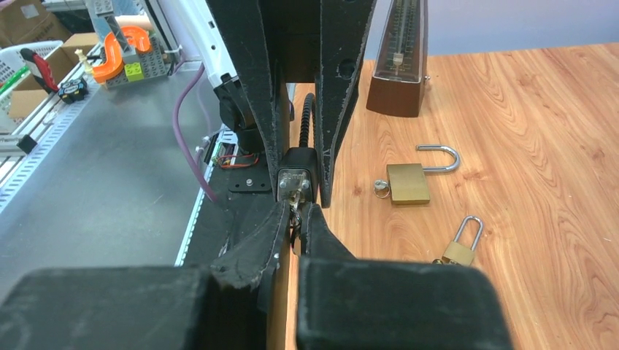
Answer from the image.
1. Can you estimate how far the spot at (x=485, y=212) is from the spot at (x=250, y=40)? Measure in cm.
Around 40.0 centimetres
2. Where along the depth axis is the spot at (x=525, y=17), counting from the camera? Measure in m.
Around 0.632 metres
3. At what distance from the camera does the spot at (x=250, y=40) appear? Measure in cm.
Around 12.8 centimetres
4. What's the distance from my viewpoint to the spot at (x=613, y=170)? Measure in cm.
Around 43.1 centimetres
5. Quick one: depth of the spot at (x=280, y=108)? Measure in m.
Around 0.155 metres
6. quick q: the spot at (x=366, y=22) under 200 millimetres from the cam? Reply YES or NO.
YES
